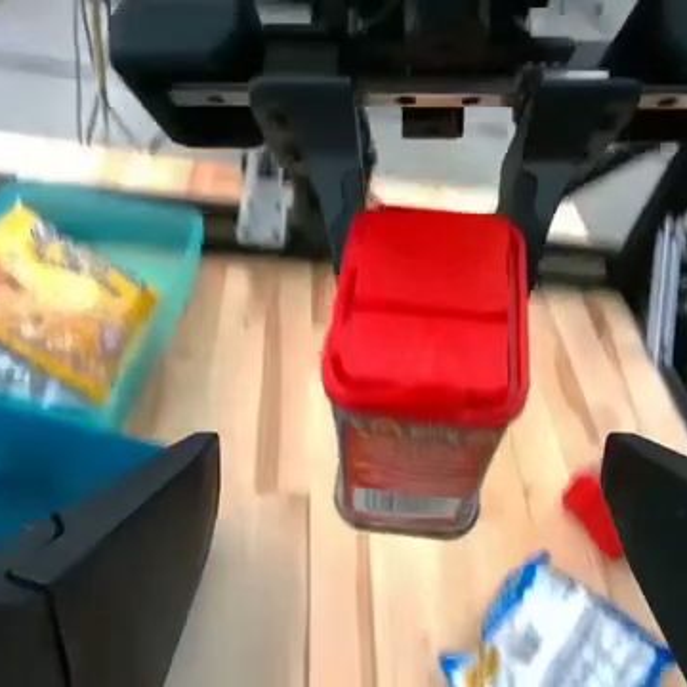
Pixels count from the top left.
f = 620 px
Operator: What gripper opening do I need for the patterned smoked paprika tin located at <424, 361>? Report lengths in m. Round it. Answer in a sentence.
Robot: Measured across, the patterned smoked paprika tin located at <424, 361> comes to 0.05 m.
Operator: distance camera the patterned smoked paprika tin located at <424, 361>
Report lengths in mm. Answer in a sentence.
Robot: The camera sees the patterned smoked paprika tin located at <424, 361> at a depth of 139 mm.
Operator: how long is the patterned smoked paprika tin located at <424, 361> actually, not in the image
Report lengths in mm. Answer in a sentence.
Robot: The span of the patterned smoked paprika tin located at <424, 361> along its longest direction is 96 mm.
